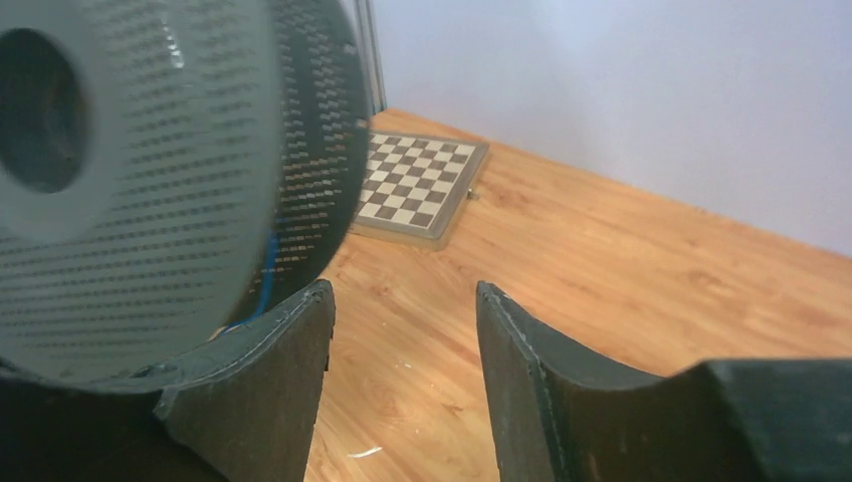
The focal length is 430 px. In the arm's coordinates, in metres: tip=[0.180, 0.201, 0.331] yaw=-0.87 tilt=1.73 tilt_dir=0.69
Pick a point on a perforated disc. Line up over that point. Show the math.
Perforated disc: pixel (185, 105)
Going straight down, the gripper lands: below the picture
Error right in the picture ≈ -0.054 m
Error up in the picture ≈ 0.013 m
Picture right, in the arm's axes = (cos(yaw), sin(yaw)) = (cos(-0.87), sin(-0.87)) = (0.645, -0.764)
Picture up, in the arm's axes = (-sin(yaw), cos(yaw)) = (0.764, 0.645)
Move = error right × picture right + error up × picture up = -0.054 × (0.645, -0.764) + 0.013 × (0.764, 0.645) = (-0.025, 0.050) m
New position = tip + move = (0.180, 0.201) + (-0.025, 0.050) = (0.155, 0.251) m
Distance to move = √((-0.025)² + 0.050²) = 0.056 m
Lined up before moving (within 0.02 m)? 0.056 ≥ 0.02, so no
